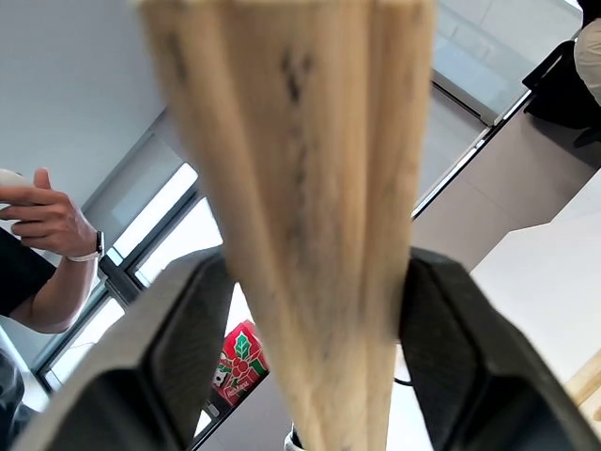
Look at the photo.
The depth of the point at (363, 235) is 6.7 cm.
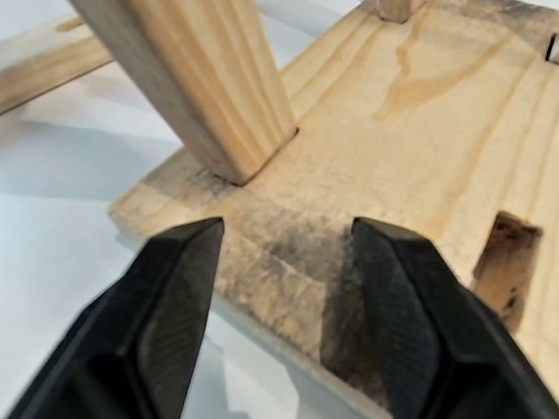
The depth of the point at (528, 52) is 15.8 cm.
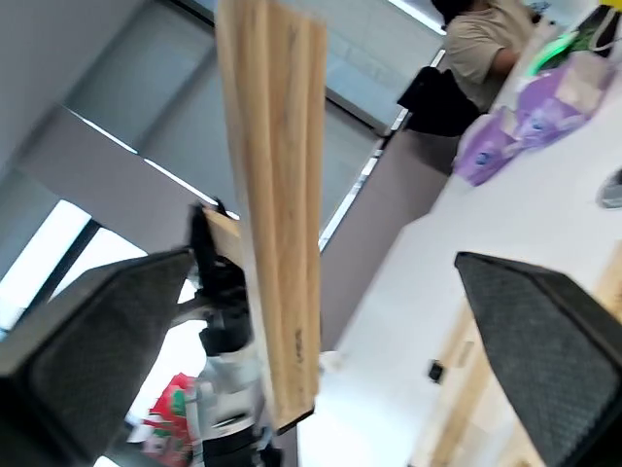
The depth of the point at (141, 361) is 6.9 cm.
